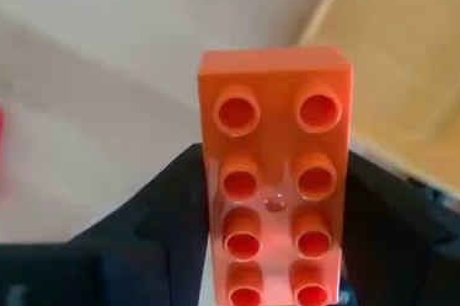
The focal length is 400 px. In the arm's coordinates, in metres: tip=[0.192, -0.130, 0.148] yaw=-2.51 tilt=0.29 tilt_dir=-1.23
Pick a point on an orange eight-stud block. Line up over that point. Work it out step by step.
Orange eight-stud block: at (274, 208)
Where the gripper would land: (266, 173)
Error right in the image ≈ -0.001 m
Error up in the image ≈ -0.003 m
Image right, in the arm's axes = (cos(yaw), sin(yaw)) = (cos(-2.51), sin(-2.51)) = (-0.807, -0.590)
Image up, in the arm's axes = (-sin(yaw), cos(yaw)) = (0.590, -0.807)
Move = error right × image right + error up × image up = -0.001 × (-0.807, -0.590) + (-0.003) × (0.590, -0.807) = (-0.001, 0.003) m
Target = tip + move = (0.192, -0.130) + (-0.001, 0.003) = (0.191, -0.127) m
Length of the move = √((-0.001)² + 0.003²) = 0.003 m
Lined up before the move (within 0.02 m)? 0.003 < 0.02, so yes
